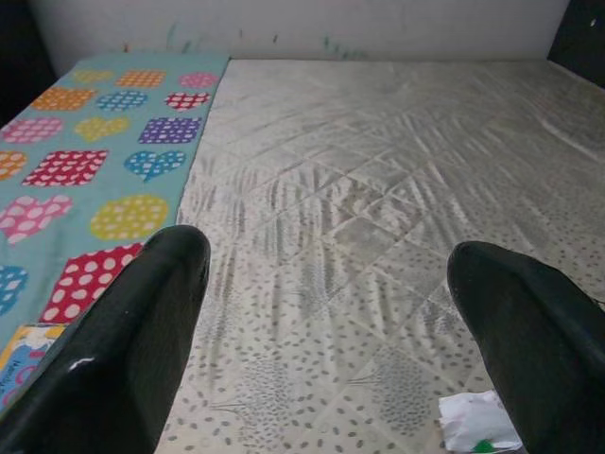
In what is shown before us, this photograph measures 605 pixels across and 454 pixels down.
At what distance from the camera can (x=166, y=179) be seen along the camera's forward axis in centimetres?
76.9

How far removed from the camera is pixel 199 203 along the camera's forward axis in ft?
2.337

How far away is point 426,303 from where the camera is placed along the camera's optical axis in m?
0.541

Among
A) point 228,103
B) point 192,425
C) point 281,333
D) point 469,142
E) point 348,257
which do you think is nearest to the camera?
point 192,425

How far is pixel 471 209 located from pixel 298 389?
473 millimetres

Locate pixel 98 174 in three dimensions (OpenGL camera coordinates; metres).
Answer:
(-0.416, 0.111, -0.776)

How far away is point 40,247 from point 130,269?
2.165 feet

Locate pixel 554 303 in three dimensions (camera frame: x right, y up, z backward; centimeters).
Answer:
(4.4, -1.3, -6.7)

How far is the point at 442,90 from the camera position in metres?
1.192

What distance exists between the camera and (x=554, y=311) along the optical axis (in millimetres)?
66

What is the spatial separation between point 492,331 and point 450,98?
1.199m

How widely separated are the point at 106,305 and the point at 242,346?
1.451 feet

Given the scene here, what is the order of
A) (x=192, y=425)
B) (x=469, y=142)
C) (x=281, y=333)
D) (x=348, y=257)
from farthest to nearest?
(x=469, y=142)
(x=348, y=257)
(x=281, y=333)
(x=192, y=425)

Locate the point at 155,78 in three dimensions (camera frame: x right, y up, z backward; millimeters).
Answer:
(-454, 459, -1168)

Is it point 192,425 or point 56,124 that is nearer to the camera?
point 192,425

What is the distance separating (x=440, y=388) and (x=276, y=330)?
8.24 inches

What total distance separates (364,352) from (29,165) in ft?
2.538

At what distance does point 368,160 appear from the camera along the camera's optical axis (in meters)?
0.842

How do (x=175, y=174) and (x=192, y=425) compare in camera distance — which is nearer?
(x=192, y=425)

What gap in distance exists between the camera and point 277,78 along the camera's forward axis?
1.231 m

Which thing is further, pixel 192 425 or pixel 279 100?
pixel 279 100

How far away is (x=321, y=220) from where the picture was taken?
2.227 feet

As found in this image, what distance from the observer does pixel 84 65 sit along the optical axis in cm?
121.1
